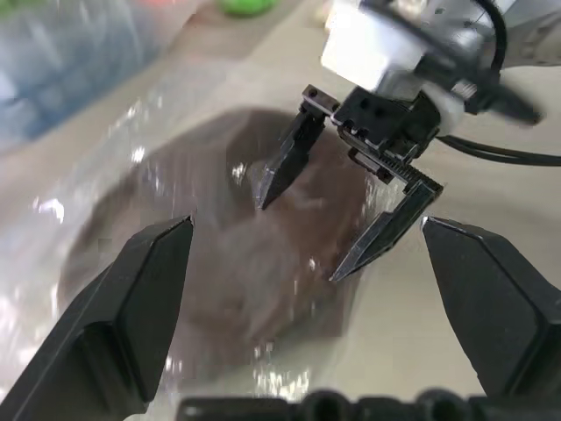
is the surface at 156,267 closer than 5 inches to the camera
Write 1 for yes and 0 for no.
1
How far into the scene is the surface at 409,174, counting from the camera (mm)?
roughly 180 millimetres
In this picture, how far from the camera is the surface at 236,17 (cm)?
roughly 49.1 centimetres
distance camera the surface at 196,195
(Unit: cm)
roughly 23.0 centimetres
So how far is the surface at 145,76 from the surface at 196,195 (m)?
roughly 0.265 metres
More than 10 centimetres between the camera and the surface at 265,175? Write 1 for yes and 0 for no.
1
